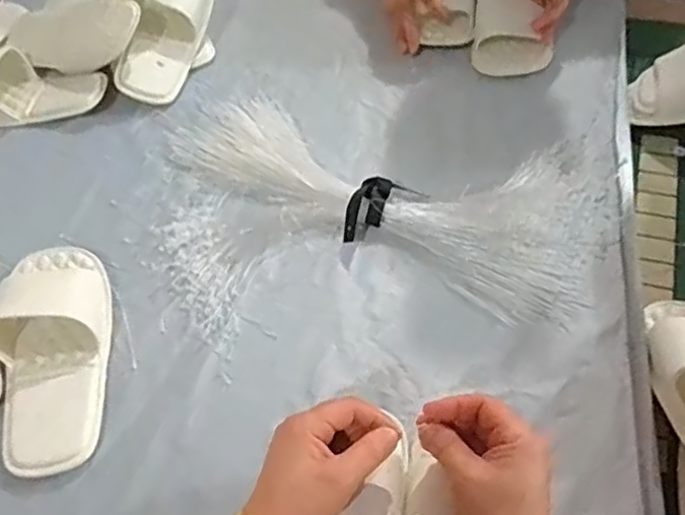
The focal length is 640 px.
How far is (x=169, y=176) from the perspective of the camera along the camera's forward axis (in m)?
0.723

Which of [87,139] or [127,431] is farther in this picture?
[87,139]

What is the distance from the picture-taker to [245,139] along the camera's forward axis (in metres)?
0.737

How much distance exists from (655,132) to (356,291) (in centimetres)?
38.7

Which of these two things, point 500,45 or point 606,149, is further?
point 500,45

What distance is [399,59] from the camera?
0.836m

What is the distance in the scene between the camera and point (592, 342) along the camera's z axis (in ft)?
1.817

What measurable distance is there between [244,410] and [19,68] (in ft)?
1.881

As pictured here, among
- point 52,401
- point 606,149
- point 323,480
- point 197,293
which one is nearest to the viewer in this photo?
point 323,480

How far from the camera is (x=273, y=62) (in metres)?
0.844

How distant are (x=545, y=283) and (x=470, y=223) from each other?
94 millimetres

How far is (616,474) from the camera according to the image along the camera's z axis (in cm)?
47.6

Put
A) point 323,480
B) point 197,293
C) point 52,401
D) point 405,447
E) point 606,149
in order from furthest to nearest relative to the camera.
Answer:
point 606,149
point 197,293
point 52,401
point 405,447
point 323,480

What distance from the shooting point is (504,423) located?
0.400 meters

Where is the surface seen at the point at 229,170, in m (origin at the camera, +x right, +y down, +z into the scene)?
(-0.124, -0.094, 0.715)

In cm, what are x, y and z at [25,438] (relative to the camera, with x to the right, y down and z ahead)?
(-26.3, 15.1, 52.0)

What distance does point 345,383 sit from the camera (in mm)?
544

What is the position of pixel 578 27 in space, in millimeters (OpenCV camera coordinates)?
(305, -293, 849)

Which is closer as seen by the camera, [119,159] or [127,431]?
[127,431]

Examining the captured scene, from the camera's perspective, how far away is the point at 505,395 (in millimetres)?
529

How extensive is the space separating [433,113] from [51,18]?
53.6 centimetres

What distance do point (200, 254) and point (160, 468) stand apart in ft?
0.715

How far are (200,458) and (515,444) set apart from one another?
264 millimetres
